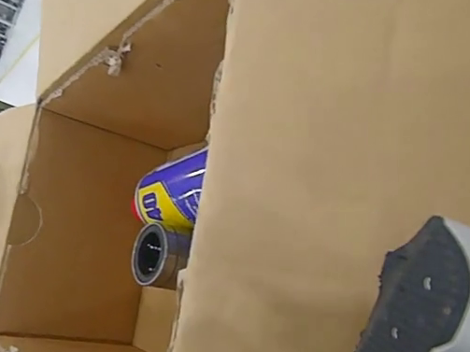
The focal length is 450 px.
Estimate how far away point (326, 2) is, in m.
0.154
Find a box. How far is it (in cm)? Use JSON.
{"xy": [369, 74], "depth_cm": 14.3}
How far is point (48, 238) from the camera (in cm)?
43.6
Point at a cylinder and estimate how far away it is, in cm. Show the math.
Pixel: (162, 252)
Opposite edges: (153, 286), (166, 228)
Size in pixels = sqrt((166 - 153)^2 + (286 - 228)^2) = 59 px
True size ≈ 4.4 cm
Depth = focal length * true size / size in pixels = 450 * 4.4 / 59 = 33.6 cm
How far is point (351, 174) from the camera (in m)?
0.142
